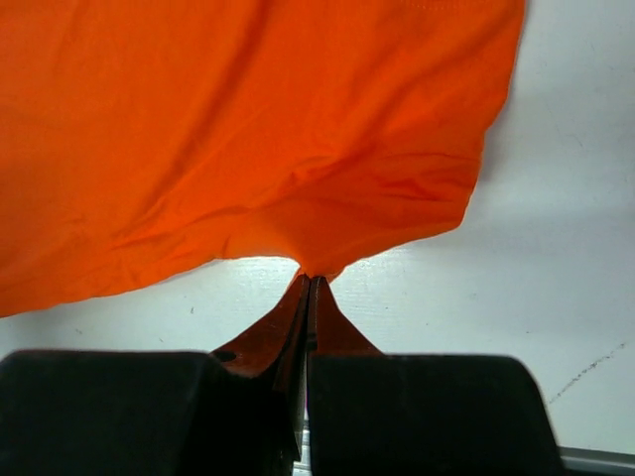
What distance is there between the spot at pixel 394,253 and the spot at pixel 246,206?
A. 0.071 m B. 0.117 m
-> B
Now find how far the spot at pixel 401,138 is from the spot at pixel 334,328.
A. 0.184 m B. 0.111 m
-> A
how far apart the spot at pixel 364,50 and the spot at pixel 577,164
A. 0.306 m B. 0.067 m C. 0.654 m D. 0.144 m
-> D
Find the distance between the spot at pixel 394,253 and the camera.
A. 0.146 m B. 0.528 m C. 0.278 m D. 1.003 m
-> C
